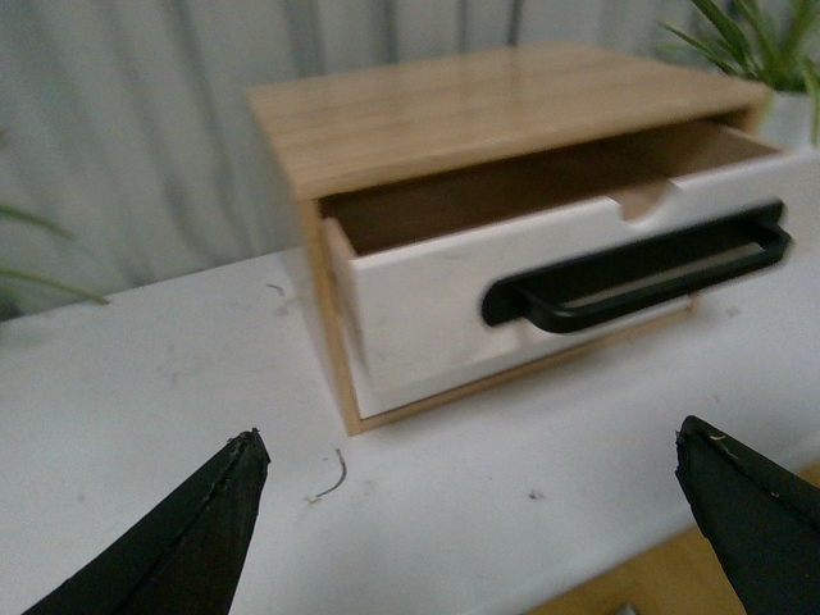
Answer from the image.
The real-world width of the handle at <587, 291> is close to 3.3cm.
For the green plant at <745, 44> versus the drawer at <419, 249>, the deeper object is the green plant.
